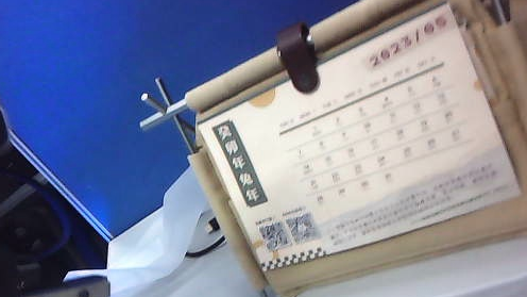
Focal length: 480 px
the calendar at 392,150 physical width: 111 mm
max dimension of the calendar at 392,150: 160 mm
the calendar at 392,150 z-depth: 277 mm
